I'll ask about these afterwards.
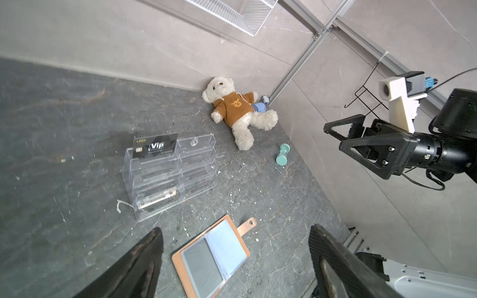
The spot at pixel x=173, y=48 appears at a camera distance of 0.558m.
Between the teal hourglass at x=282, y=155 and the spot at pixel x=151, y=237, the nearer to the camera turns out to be the spot at pixel x=151, y=237.
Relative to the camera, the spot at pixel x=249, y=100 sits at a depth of 0.667m.
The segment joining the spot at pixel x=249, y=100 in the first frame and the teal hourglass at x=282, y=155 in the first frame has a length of 0.248m.
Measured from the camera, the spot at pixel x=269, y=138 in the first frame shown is 0.772m away.
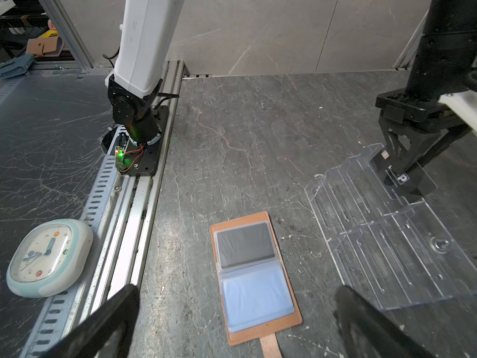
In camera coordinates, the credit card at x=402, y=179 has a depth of 0.283m.
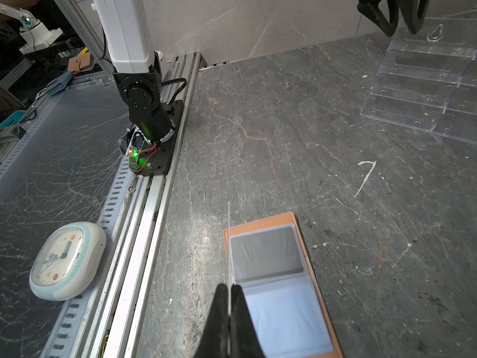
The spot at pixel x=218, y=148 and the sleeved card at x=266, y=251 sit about 0.204m from each other.
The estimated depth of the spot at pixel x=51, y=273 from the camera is 0.268m.
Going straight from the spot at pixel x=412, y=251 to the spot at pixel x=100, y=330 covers 0.403m.
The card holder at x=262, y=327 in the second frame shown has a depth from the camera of 0.271m.
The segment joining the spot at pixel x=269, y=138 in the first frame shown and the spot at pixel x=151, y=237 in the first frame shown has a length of 0.716m.
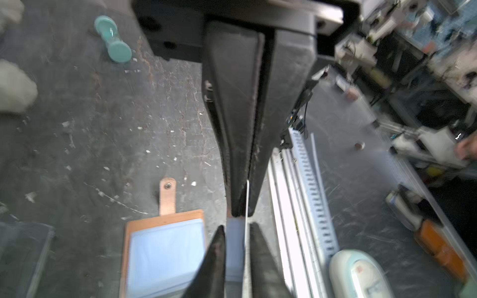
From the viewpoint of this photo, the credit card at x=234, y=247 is 0.082m away.
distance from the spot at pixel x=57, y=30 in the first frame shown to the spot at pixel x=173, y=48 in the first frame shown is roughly 0.273m
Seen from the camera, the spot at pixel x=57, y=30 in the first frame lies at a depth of 0.404m.
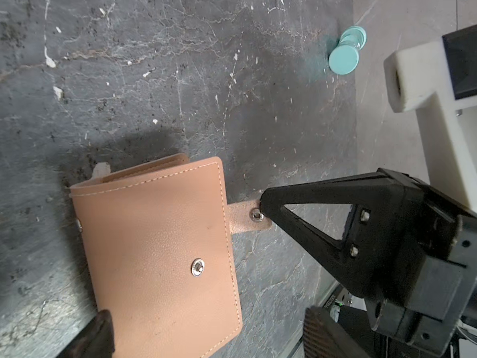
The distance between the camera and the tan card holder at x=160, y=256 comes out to 0.128m.
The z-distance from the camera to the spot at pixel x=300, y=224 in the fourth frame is 0.323m.
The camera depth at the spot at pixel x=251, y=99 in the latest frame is 0.254m.
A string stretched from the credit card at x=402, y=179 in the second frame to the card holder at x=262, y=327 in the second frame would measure 0.275m.
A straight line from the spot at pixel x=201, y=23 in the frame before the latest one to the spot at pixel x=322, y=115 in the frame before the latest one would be 0.584m long.
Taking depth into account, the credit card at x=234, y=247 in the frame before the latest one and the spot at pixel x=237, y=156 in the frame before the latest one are 0.043m apart.
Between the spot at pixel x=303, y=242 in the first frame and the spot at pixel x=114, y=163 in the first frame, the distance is 0.568m.
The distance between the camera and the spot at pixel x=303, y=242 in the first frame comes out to 0.530m.
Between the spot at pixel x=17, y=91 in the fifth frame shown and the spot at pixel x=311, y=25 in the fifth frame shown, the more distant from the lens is the spot at pixel x=311, y=25 in the fifth frame shown.
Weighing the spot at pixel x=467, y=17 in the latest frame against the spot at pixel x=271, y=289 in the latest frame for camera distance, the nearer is the spot at pixel x=271, y=289 in the latest frame.
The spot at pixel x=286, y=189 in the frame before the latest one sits 0.359m from the camera.
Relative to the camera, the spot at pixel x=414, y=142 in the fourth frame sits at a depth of 0.641m.
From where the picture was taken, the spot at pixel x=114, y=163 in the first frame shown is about 0.375m away.
